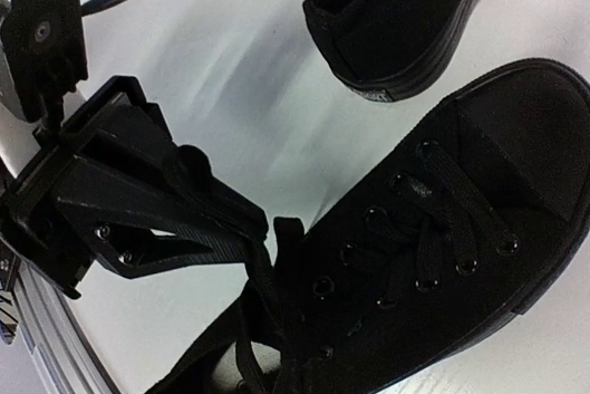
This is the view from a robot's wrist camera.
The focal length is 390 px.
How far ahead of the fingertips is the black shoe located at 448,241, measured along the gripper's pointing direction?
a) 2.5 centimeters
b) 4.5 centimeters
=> b
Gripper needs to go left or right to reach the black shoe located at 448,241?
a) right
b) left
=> a
